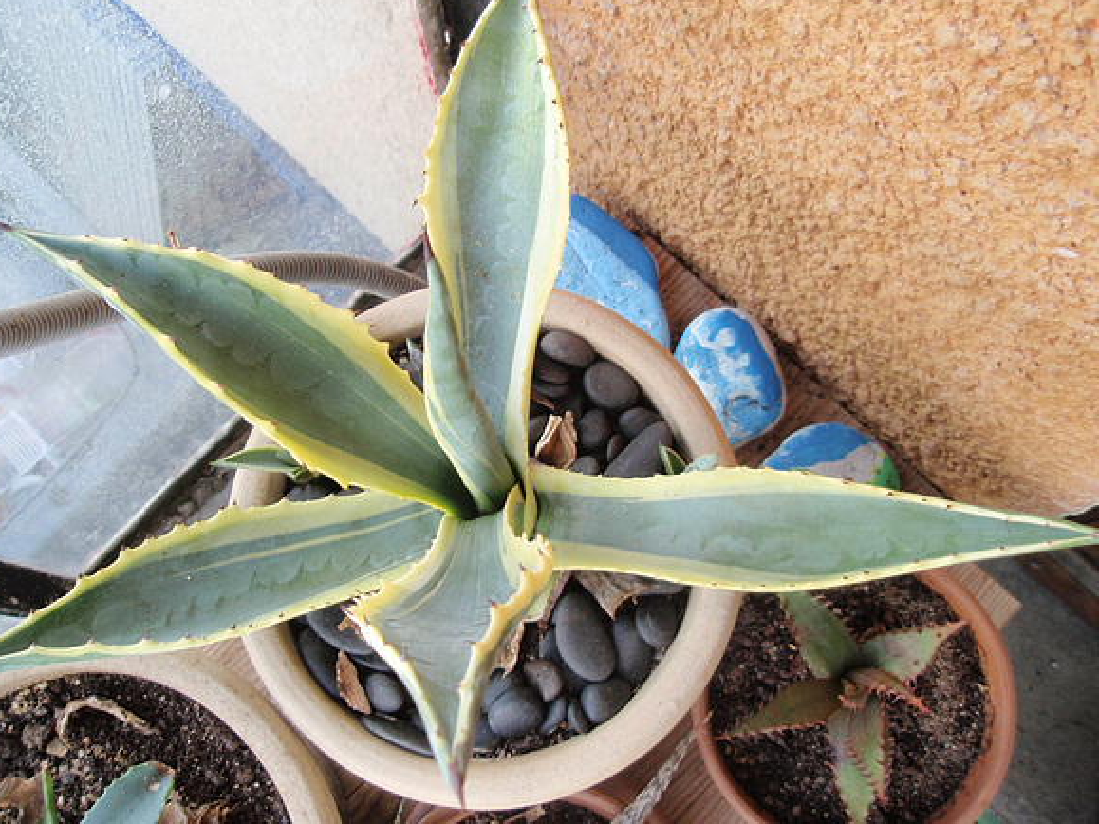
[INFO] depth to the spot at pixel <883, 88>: 637 millimeters
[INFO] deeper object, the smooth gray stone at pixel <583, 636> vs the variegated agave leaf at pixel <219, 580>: the smooth gray stone
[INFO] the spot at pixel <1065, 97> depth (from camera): 560 millimeters
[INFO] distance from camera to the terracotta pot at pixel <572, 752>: 608 millimeters
